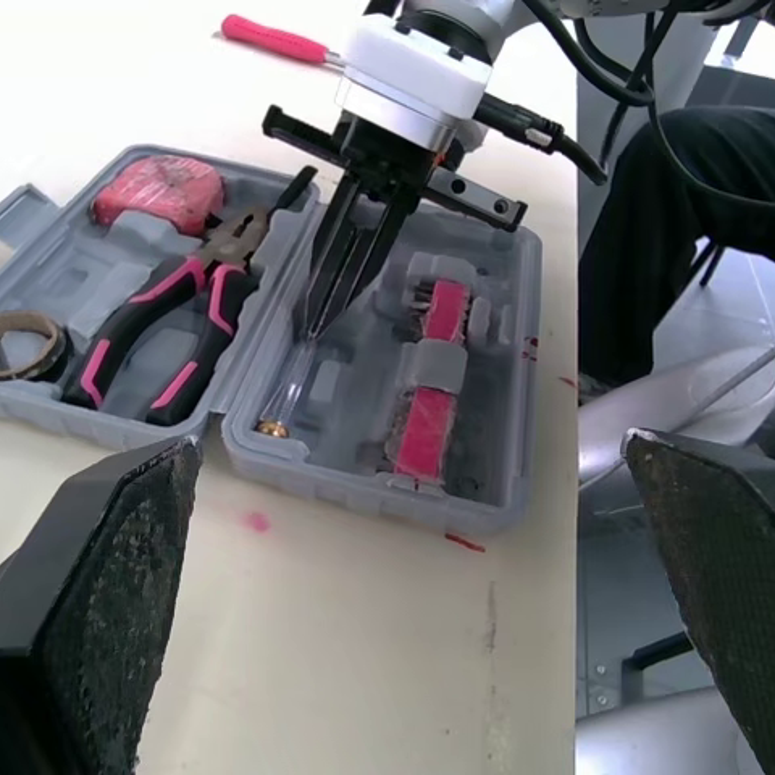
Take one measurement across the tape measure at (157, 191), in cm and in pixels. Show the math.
True span ~ 6.2 cm
Opposite edges: (105, 185), (222, 200)
Span in the image = sqrt((222 - 105)**2 + (200 - 185)**2) = 118 px
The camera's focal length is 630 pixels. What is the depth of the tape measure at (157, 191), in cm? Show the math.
Distance = focal length * true span / span in the image = 630 * 6.2 / 118 = 33.1 cm
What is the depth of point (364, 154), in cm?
24.9
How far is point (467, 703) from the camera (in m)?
0.204
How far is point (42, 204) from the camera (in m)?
0.313
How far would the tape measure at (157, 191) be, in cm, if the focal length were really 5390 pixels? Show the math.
Distance = focal length * true span / span in the image = 5390 * 6.2 / 118 = 283.2 cm
